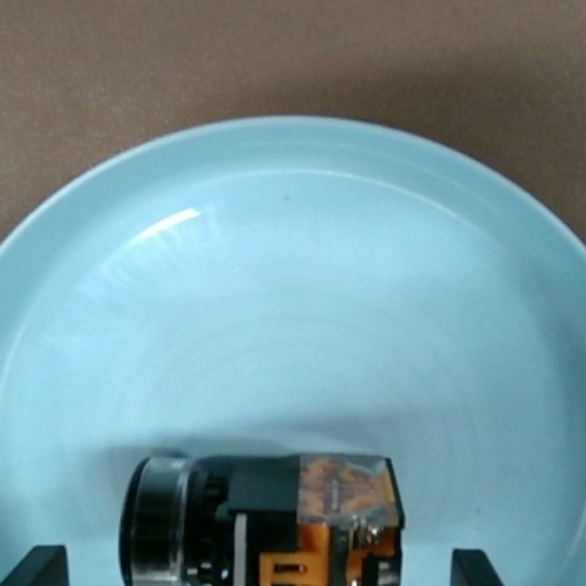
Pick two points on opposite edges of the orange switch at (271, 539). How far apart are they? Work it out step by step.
Real size ≈ 6.6 cm
Edges: (119, 539), (400, 539)
Size in the image = 400 − 119 = 281 px
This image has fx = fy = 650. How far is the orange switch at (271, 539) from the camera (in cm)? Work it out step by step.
Distance from the camera = focal length × real size / size in the image = 650 × 6.6 / 281 = 15.3 cm
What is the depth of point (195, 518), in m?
0.155
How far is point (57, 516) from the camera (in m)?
0.181
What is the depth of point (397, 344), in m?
0.168
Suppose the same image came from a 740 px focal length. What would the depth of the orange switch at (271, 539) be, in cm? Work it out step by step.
Distance from the camera = focal length × real size / size in the image = 740 × 6.6 / 281 = 17.4 cm
